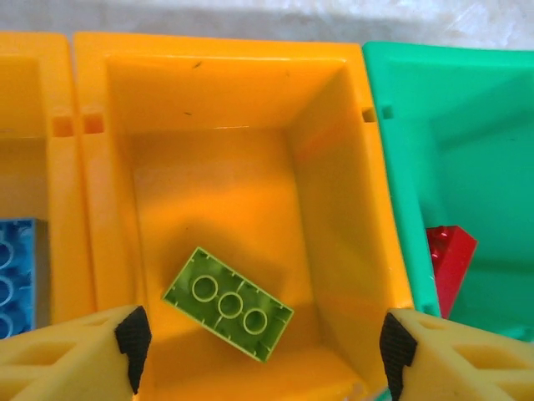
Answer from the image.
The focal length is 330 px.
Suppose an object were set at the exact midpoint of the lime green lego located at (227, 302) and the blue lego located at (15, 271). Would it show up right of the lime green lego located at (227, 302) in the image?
no
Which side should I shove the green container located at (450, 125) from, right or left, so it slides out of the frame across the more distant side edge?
right
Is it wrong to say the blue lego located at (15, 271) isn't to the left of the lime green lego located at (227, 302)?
yes
